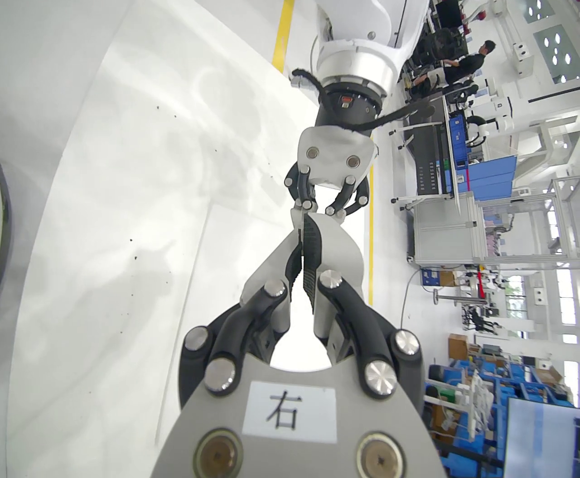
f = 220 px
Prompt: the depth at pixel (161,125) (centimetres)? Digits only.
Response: 26

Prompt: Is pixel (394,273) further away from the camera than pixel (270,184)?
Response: Yes.

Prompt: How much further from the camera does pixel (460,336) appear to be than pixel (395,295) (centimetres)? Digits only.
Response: 198

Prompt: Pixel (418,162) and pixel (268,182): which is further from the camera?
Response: pixel (418,162)

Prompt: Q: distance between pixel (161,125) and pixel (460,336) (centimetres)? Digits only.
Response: 631

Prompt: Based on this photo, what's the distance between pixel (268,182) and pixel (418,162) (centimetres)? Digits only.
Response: 307

